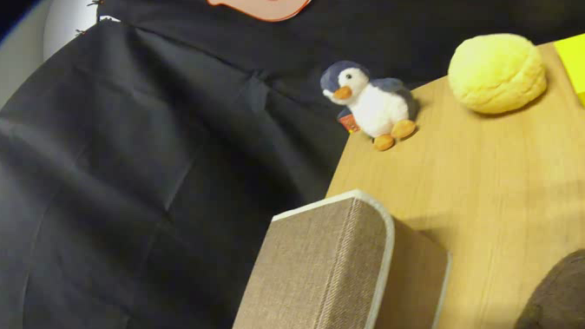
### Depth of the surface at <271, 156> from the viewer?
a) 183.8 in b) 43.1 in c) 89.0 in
b) 43.1 in

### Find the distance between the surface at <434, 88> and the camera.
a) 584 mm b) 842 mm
a) 584 mm

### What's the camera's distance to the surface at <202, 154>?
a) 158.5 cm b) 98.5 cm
b) 98.5 cm

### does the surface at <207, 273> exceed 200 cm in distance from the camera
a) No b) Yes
a) No

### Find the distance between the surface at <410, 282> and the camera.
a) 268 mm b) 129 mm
a) 268 mm

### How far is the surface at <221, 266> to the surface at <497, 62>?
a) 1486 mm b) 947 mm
b) 947 mm

